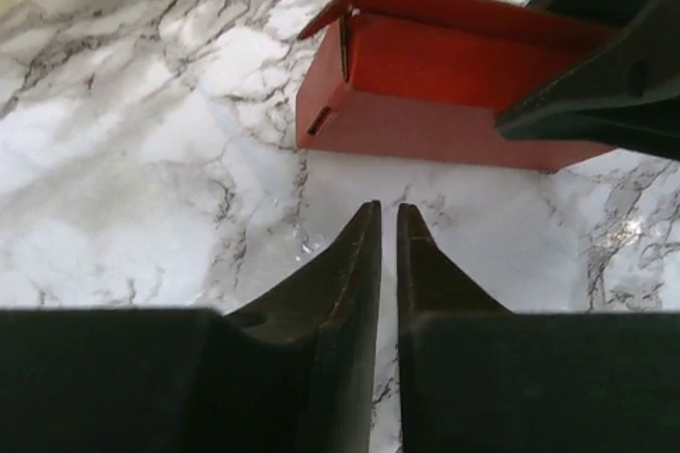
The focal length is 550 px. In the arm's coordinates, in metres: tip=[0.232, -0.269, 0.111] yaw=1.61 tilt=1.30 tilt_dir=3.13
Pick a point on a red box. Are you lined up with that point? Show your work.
Red box: at (417, 68)
Spot straight below the gripper: (359, 281)
Offset right in the image ~ 0.007 m
Offset up in the image ~ 0.046 m
Image right, in the arm's axes = (cos(yaw), sin(yaw)) = (cos(1.61), sin(1.61)) = (-0.039, 0.999)
Image up, in the arm's axes = (-sin(yaw), cos(yaw)) = (-0.999, -0.039)
Move = offset right * image right + offset up * image up = 0.007 * (-0.039, 0.999) + 0.046 * (-0.999, -0.039) = (-0.046, 0.005) m
New position = tip + move = (0.232, -0.269) + (-0.046, 0.005) = (0.186, -0.264) m
Length of the move = sqrt((-0.046)**2 + 0.005**2) = 0.046 m
Lined up (within 0.02 m)? 0.046 >= 0.02, so no
